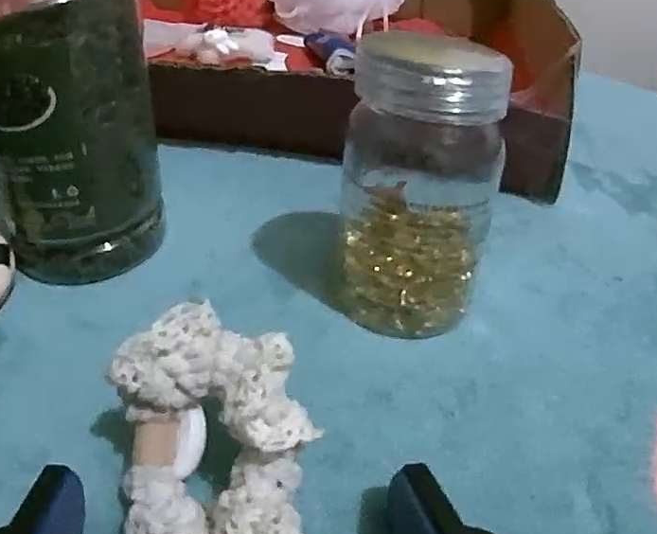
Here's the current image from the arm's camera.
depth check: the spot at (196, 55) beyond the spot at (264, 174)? yes
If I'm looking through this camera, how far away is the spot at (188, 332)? 11.0 cm
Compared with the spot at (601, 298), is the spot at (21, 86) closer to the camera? yes
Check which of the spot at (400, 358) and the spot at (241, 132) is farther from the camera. the spot at (241, 132)
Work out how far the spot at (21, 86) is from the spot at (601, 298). 19.6 cm
